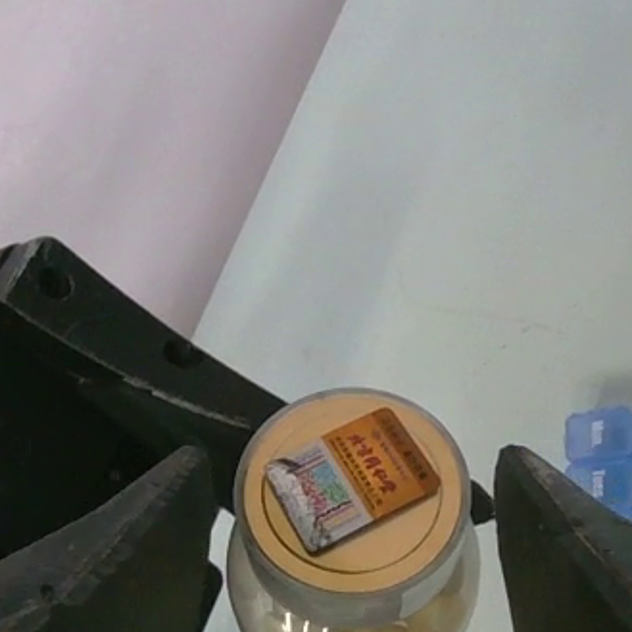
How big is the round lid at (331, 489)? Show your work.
Actual size ≈ 4.0 cm
Endpoints: (236, 476), (468, 510)
Apparent size = √((468 - 236)² + (510 - 476)²) = 234 px
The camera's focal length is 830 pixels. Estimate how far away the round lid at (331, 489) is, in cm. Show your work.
Distance from the camera = focal length · actual size / apparent size = 830 · 4.0 / 234 = 14.2 cm
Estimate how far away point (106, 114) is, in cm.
74.8
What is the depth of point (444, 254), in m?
0.609
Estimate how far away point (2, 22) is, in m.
0.674
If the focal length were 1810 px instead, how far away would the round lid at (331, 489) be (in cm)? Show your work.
Distance from the camera = focal length · actual size / apparent size = 1810 · 4.0 / 234 = 30.9 cm
